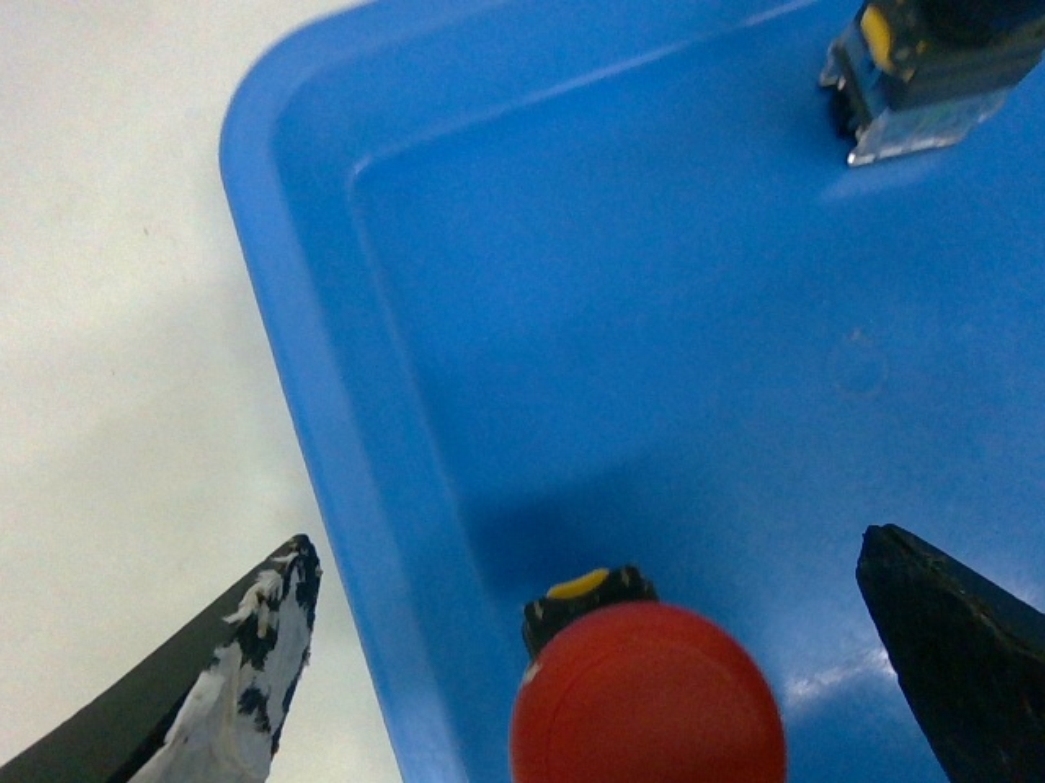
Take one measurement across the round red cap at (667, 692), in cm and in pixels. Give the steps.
Real size ≈ 3.2 cm
Edges: (520, 692), (771, 692)
Size in the image = 771 - 520 = 251 px
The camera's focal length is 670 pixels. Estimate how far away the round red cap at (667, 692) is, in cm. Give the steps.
Distance = focal length × real size / size in the image = 670 × 3.2 / 251 = 8.5 cm
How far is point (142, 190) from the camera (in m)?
0.193
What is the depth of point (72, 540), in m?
0.173
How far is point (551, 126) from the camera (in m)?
0.188
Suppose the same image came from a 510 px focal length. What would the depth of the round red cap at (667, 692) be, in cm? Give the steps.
Distance = focal length × real size / size in the image = 510 × 3.2 / 251 = 6.5 cm
